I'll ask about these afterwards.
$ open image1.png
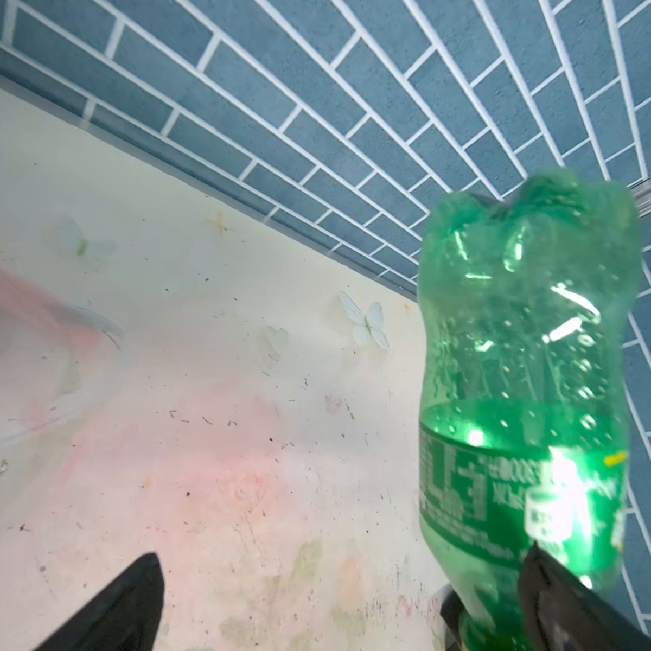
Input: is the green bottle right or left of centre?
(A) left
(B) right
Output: (B) right
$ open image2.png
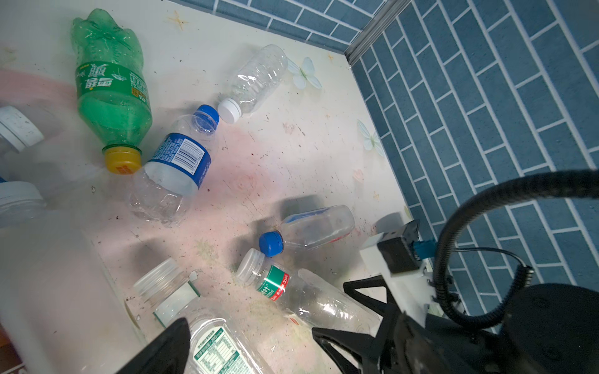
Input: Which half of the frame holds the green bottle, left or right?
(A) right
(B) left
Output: (B) left
